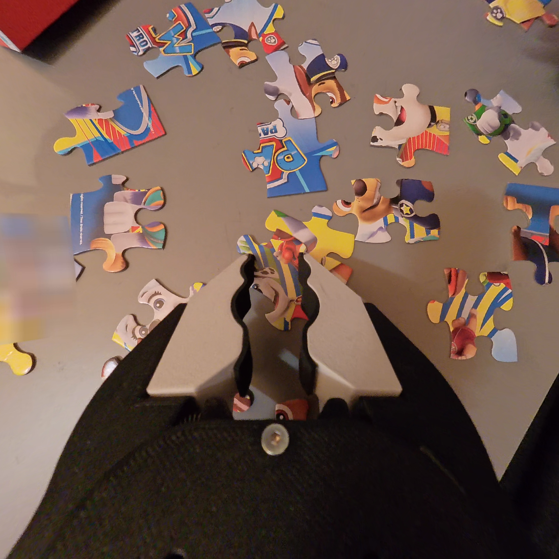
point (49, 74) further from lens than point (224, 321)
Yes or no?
Yes.
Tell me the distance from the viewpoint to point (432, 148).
17.3 cm.
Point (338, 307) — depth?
9.3 cm.
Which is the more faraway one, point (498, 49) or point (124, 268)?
Point (498, 49).
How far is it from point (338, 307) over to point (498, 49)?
26.5 cm.
